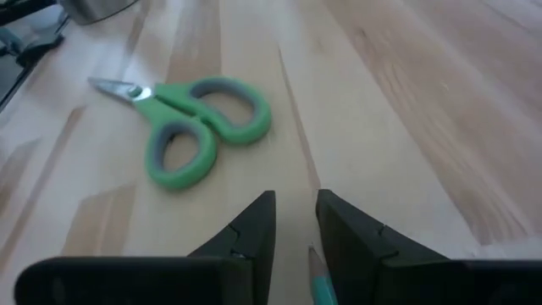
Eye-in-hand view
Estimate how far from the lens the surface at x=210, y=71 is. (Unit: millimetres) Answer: 203mm.
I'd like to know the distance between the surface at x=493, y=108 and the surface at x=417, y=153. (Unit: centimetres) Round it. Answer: 4cm.
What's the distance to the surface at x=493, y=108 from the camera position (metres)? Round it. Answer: 0.13m.
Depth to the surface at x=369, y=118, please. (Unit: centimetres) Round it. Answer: 14cm.
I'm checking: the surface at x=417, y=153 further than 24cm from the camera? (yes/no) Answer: No.
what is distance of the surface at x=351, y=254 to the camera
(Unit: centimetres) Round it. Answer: 7cm.
